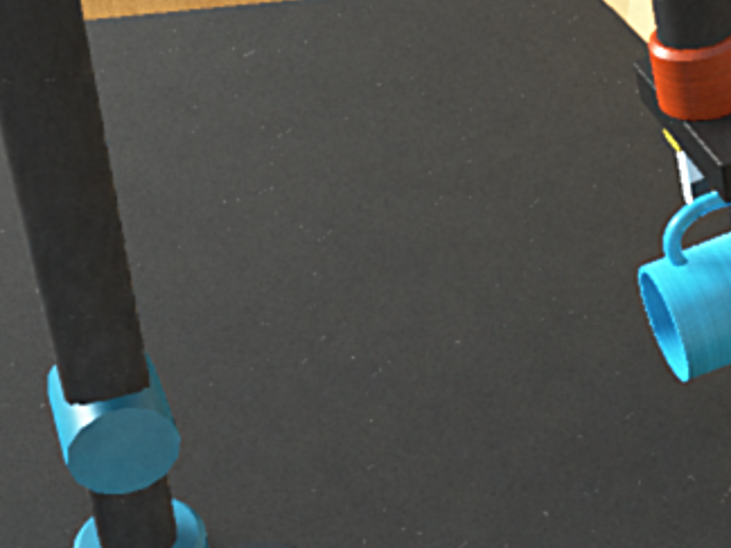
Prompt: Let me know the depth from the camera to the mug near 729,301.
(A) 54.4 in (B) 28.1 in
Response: B

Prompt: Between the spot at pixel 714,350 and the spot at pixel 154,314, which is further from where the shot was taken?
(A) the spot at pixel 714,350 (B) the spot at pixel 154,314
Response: B

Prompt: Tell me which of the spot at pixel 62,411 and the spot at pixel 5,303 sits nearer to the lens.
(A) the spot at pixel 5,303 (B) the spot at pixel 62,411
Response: B

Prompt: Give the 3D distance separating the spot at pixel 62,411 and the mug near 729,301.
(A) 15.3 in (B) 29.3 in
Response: A

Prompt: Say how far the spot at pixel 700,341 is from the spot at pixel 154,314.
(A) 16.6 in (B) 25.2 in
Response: A

